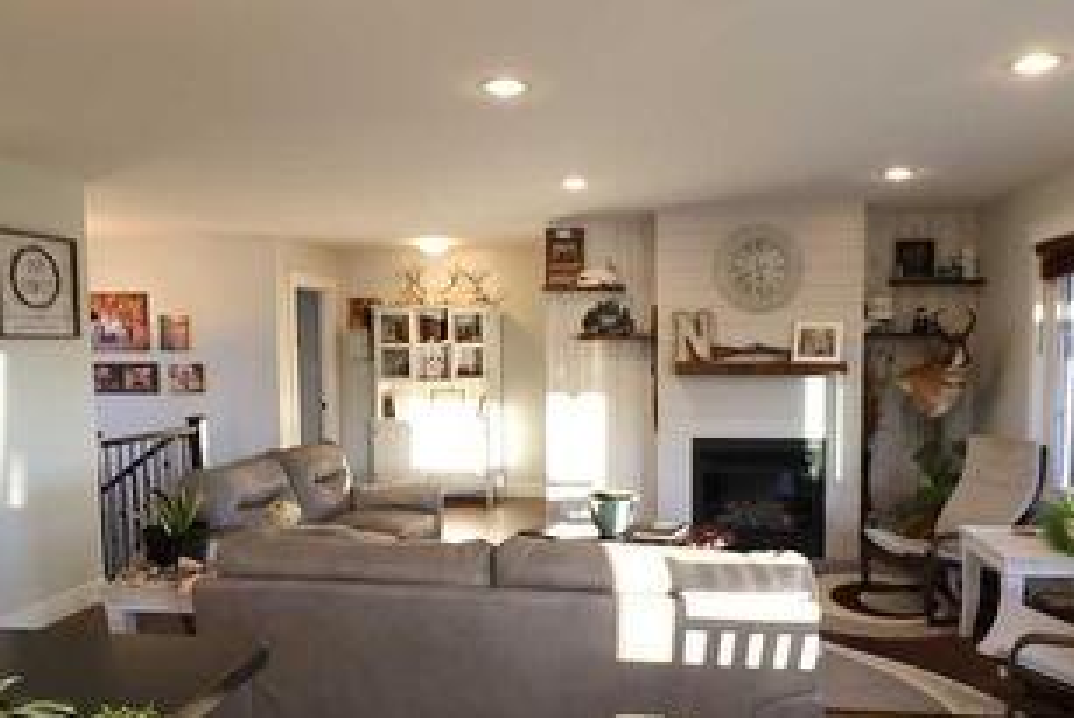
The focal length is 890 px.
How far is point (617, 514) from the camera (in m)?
4.53
